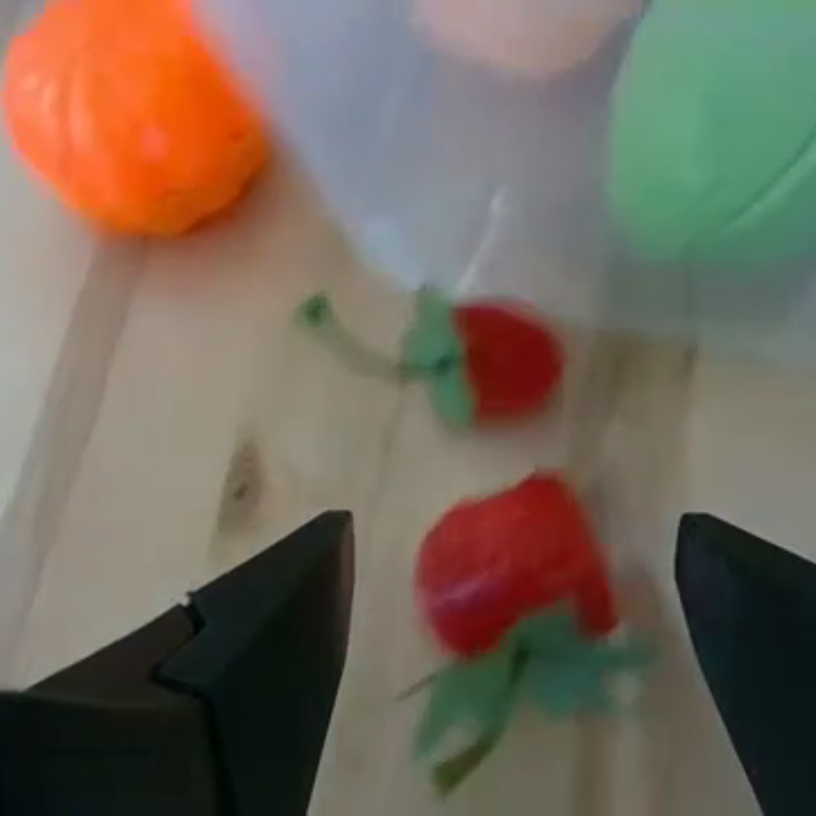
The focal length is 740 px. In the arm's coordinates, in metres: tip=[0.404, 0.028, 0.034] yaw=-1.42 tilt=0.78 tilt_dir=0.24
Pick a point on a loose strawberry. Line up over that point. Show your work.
Loose strawberry: pixel (508, 565)
Going straight down, the gripper lands at: (518, 547)
Gap right in the image ≈ -0.001 m
Gap up in the image ≈ -0.003 m
Image right, in the arm's axes = (cos(yaw), sin(yaw)) = (cos(-1.42), sin(-1.42)) = (0.150, -0.989)
Image up, in the arm's axes = (-sin(yaw), cos(yaw)) = (0.989, 0.150)
Move = gap right × image right + gap up × image up = -0.001 × (0.150, -0.989) + (-0.003) × (0.989, 0.150) = (-0.003, 0.001) m
New position = tip + move = (0.404, 0.028) + (-0.003, 0.001) = (0.401, 0.029) m
Length of the move = √((-0.003)² + 0.001²) = 0.003 m
Lined up before moving (within 0.02 m)? 0.003 < 0.02, so yes
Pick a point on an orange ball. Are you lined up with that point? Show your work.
Orange ball: pixel (132, 114)
Going straight down, the gripper lands at: (518, 547)
Gap right in the image ≈ -0.069 m
Gap up in the image ≈ 0.080 m
Image right, in the arm's axes = (cos(yaw), sin(yaw)) = (cos(-1.42), sin(-1.42)) = (0.150, -0.989)
Image up, in the arm's axes = (-sin(yaw), cos(yaw)) = (0.989, 0.150)
Move = gap right × image right + gap up × image up = -0.069 × (0.150, -0.989) + 0.080 × (0.989, 0.150) = (0.069, 0.080) m
New position = tip + move = (0.404, 0.028) + (0.069, 0.080) = (0.473, 0.108) m
Length of the move = √(0.069² + 0.080²) = 0.106 m
Lined up (within 0.02 m)? 0.106 ≥ 0.02, so no
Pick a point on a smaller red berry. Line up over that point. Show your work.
Smaller red berry: pixel (499, 359)
Going straight down, the gripper lands at: (518, 547)
Gap right in the image ≈ -0.003 m
Gap up in the image ≈ 0.037 m
Image right, in the arm's axes = (cos(yaw), sin(yaw)) = (cos(-1.42), sin(-1.42)) = (0.150, -0.989)
Image up, in the arm's axes = (-sin(yaw), cos(yaw)) = (0.989, 0.150)
Move = gap right × image right + gap up × image up = -0.003 × (0.150, -0.989) + 0.037 × (0.989, 0.150) = (0.036, 0.009) m
New position = tip + move = (0.404, 0.028) + (0.036, 0.009) = (0.440, 0.037) m
Length of the move = √(0.036² + 0.009²) = 0.037 m
Lined up before moving (within 0.02 m)? 0.037 ≥ 0.02, so no
